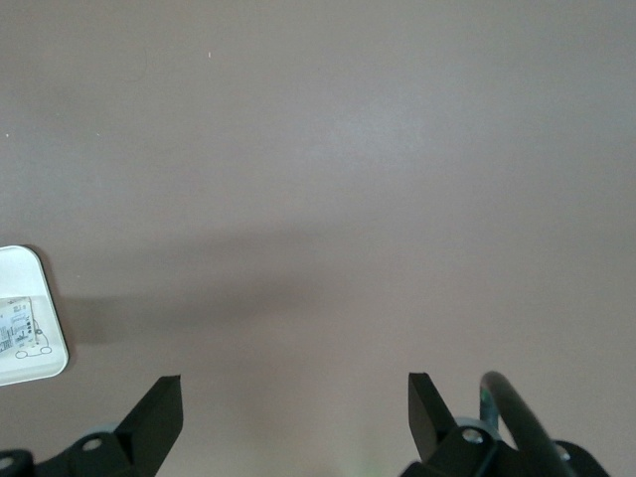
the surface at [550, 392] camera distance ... 0.647 meters
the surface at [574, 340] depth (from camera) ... 0.630 meters
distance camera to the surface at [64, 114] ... 0.561 meters
